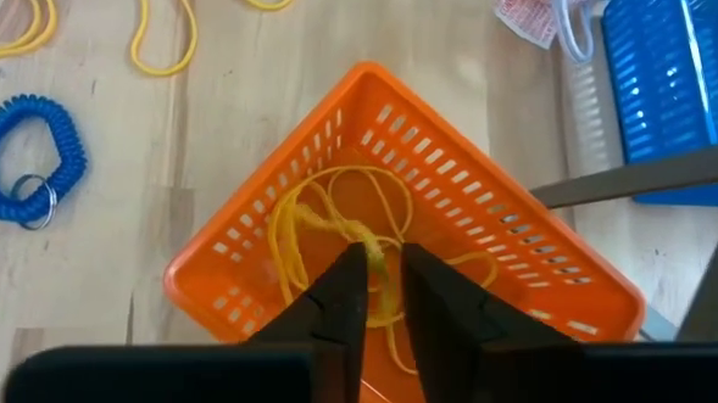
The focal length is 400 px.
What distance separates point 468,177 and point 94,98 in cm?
17.6

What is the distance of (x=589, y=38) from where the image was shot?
236 millimetres

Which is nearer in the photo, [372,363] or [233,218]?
[233,218]

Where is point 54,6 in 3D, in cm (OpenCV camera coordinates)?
(-14.6, -9.3, 18.6)

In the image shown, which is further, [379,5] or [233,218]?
[379,5]

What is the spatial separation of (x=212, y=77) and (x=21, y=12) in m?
0.091

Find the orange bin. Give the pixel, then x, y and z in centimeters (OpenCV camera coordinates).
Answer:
(394,225), at (1.8, 1.2, 20.1)

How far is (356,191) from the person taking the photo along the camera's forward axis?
0.659 ft

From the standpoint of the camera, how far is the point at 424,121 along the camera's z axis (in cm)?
15.6

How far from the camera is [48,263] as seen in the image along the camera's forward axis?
17.2 cm

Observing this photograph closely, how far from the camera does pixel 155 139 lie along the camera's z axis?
18.7cm

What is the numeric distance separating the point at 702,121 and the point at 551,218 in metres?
0.094

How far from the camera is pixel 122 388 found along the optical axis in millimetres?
34

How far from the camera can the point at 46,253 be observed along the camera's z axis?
17.2cm

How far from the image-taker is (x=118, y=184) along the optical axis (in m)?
0.181

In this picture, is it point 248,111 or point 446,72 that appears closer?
point 248,111

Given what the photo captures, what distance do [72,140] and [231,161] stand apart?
70 mm

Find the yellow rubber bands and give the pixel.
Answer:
(376,251)

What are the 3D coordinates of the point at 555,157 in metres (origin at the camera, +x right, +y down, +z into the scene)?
(0.115, -0.026, 0.231)
